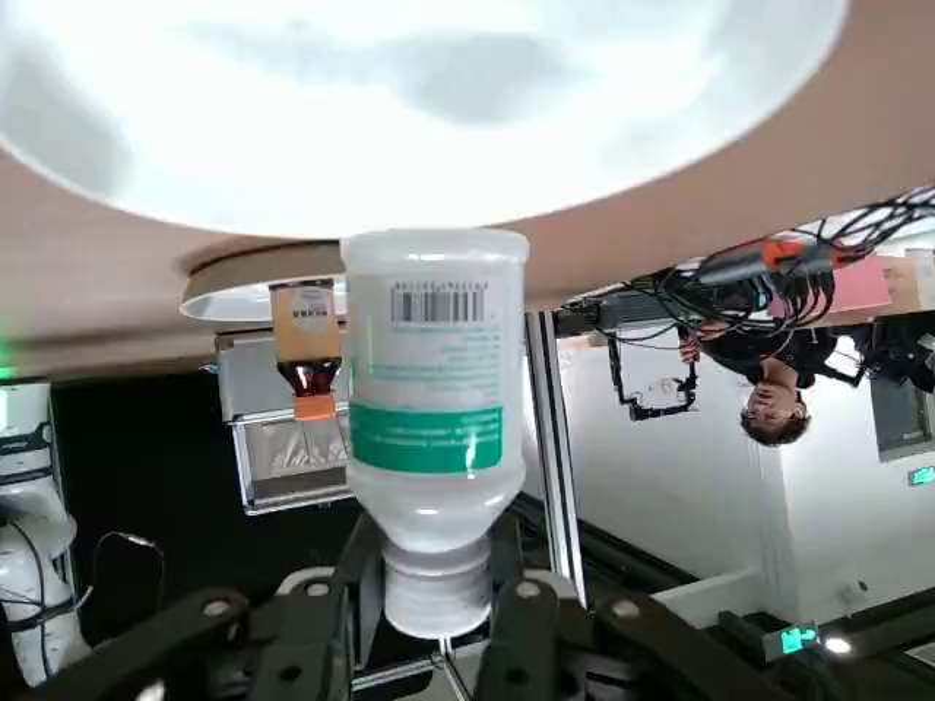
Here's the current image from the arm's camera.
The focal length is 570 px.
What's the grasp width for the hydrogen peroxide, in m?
0.041 meters
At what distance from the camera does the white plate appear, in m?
0.159 meters
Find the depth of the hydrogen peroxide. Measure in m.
0.126 meters
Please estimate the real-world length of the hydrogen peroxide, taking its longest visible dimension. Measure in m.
0.099 meters
